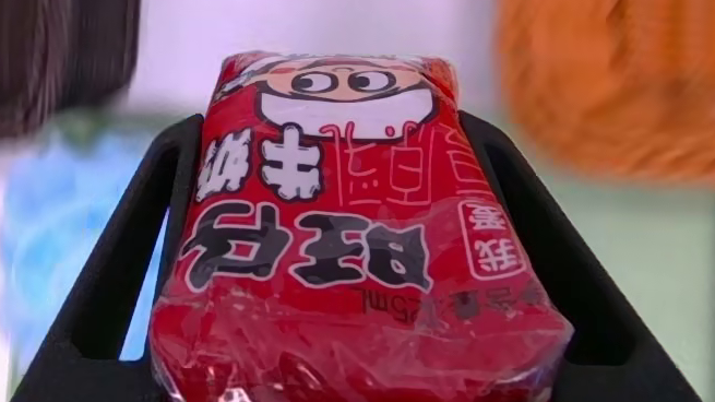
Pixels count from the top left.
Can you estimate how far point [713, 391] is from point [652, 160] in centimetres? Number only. 12.0
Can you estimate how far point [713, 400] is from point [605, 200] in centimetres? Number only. 9.1
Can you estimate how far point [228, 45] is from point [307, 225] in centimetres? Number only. 33.5
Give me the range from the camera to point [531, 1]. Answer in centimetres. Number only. 27.1
